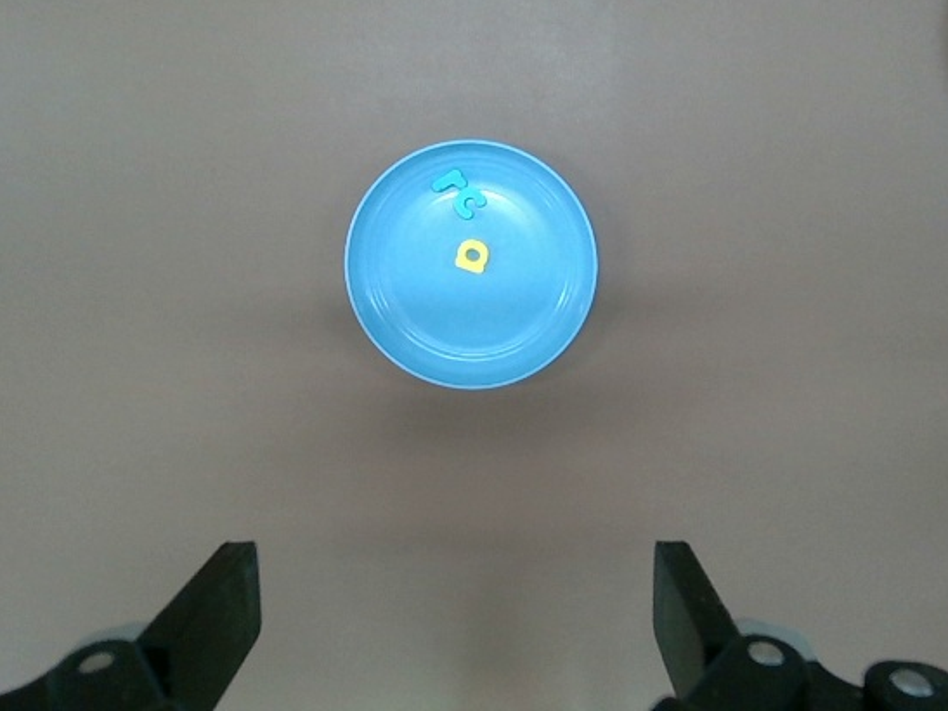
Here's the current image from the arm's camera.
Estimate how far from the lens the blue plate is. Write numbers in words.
fifty-five centimetres

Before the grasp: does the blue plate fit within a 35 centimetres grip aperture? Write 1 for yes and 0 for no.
1

